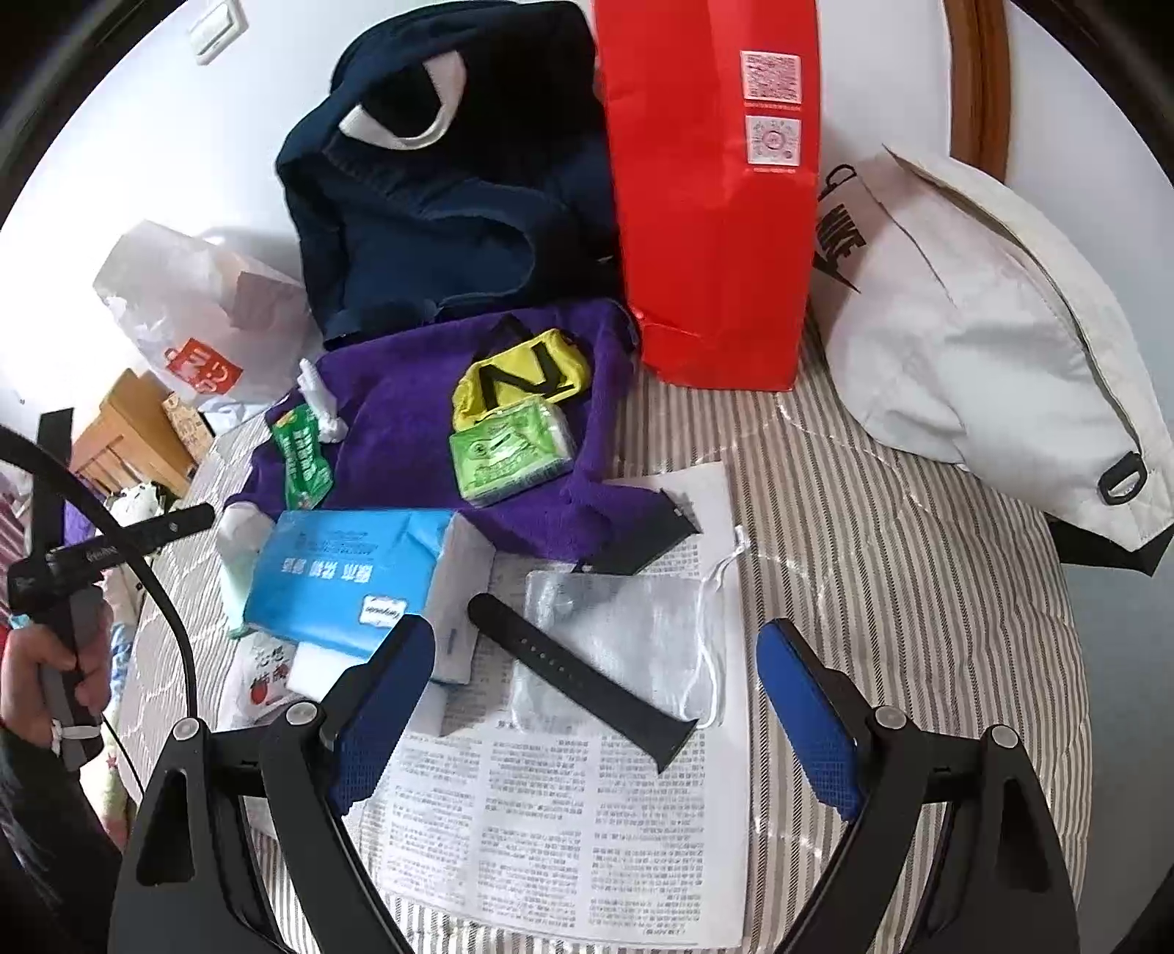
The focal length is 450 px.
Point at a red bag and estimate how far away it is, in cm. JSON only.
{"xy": [682, 137], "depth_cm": 16.9}
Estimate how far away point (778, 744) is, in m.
0.182
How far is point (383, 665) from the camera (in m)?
0.085
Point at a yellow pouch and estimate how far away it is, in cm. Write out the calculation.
Location: (548, 365)
Endpoints: (453, 406), (581, 354)
Span in pixels = sqrt((581 - 453)^2 + (406 - 354)^2) = 138 px
Actual span ≈ 10.2 cm
Distance from the camera = focal length * actual span / span in pixels = 450 * 10.2 / 138 = 33.3 cm
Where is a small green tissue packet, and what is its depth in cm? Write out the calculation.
Location: (519, 448)
Endpoints: (455, 472), (566, 427)
Span in pixels = sqrt((566 - 455)^2 + (472 - 427)^2) = 120 px
Actual span ≈ 7.8 cm
Distance from the camera = focal length * actual span / span in pixels = 450 * 7.8 / 120 = 29.2 cm
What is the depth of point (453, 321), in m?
0.376
